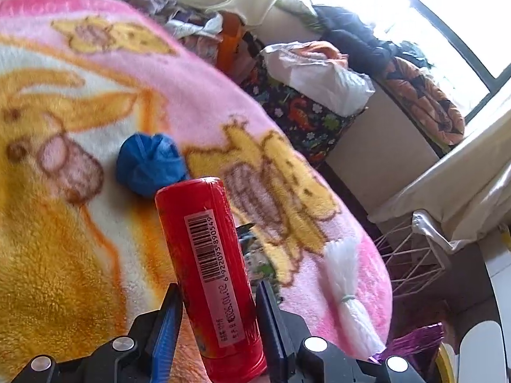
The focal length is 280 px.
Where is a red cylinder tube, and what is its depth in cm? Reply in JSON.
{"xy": [207, 274], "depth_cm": 10.6}
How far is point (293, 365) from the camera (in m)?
0.072
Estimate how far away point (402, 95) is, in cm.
103.6
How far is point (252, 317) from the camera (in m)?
0.112
